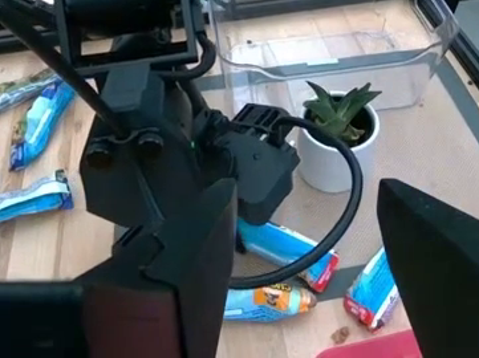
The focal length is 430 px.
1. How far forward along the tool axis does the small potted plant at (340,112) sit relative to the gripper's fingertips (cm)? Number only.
28.2
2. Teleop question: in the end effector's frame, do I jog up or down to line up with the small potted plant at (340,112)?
down
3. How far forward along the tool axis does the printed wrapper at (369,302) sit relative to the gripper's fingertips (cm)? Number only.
18.2
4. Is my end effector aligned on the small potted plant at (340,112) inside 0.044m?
Nope
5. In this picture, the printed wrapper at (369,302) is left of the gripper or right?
right
